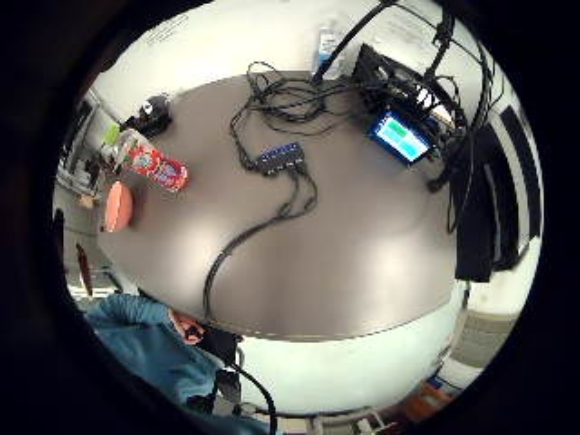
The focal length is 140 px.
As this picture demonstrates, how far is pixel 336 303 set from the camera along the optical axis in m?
0.206

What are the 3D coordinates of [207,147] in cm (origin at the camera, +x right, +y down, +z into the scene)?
(-20.9, -14.9, 27.6)

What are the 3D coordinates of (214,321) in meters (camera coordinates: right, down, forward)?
(-0.161, 0.227, 0.198)

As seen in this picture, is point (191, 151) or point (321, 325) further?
point (191, 151)

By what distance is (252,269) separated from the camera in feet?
0.723

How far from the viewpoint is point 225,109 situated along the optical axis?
30.3 centimetres

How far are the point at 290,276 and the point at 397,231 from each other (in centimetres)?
22.2

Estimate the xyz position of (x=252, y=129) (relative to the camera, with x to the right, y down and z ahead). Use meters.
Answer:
(-0.097, -0.188, 0.284)

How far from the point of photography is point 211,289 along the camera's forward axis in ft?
0.694

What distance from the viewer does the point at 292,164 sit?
9.63 inches

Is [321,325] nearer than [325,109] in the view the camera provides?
Yes

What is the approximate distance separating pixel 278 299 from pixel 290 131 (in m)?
0.337

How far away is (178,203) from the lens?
24.6 centimetres

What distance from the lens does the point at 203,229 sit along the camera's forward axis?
0.772ft

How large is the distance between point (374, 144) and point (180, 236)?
0.477 m

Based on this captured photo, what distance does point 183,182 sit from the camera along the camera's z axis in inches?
9.45

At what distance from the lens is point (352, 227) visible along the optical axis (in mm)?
232

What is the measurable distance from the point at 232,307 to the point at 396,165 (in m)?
0.450

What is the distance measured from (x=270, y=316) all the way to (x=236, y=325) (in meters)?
0.076

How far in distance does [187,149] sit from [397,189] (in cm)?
51.2
